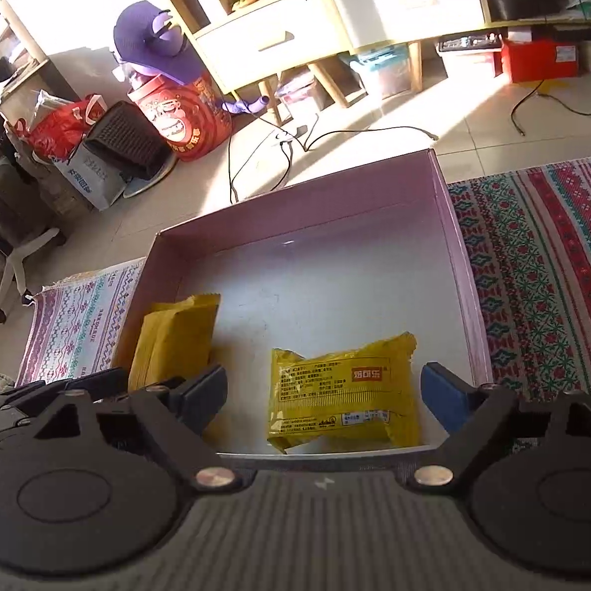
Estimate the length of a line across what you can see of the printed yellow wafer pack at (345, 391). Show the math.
Physical size ≈ 7.4 cm
Edges: (270, 394), (411, 389)
Apparent size = √((411 − 270)² + (394 − 389)²) = 141 px
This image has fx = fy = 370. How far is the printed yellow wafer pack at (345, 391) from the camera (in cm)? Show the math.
Distance from the camera = focal length × physical size / apparent size = 370 × 7.4 / 141 = 19.4 cm
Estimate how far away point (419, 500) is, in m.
0.05
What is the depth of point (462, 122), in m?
0.83
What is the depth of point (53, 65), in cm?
109.3
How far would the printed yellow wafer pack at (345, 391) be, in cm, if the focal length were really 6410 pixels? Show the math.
Distance from the camera = focal length × physical size / apparent size = 6410 × 7.4 / 141 = 336.4 cm
